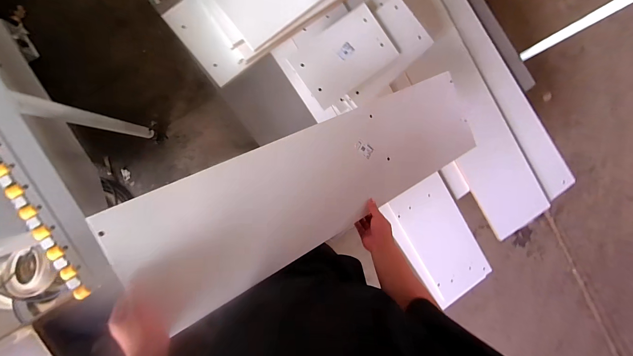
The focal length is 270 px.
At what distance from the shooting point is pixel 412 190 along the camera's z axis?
1.15 m

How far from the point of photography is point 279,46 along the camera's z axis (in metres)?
1.06

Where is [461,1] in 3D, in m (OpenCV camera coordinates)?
(0.647, -0.785, 1.213)

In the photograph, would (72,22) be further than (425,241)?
Yes

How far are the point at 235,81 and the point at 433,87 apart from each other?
691mm

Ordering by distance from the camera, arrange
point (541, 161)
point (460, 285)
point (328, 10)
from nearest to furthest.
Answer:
point (328, 10), point (460, 285), point (541, 161)

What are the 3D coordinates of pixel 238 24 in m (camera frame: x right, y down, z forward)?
(-0.285, -0.559, 0.994)

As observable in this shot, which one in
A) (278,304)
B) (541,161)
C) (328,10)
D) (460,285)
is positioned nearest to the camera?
(278,304)

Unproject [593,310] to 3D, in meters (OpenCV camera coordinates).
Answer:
(1.841, 0.884, 1.815)

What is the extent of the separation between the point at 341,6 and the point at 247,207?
921mm

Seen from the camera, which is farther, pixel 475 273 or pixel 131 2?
pixel 131 2

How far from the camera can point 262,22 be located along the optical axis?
102.1 centimetres

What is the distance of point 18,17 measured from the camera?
51.29 inches

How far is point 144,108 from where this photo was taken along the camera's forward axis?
4.523ft

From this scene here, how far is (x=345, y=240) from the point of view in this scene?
114.7cm

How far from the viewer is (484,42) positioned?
122.1cm

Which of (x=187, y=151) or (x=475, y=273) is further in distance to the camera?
(x=187, y=151)

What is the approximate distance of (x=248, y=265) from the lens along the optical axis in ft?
2.06

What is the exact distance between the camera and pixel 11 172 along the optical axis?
56.3 cm

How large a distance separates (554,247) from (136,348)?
230.1 cm

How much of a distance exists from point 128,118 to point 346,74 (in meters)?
1.10

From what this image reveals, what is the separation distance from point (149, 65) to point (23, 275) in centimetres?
120.9

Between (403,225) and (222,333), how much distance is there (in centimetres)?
84.2
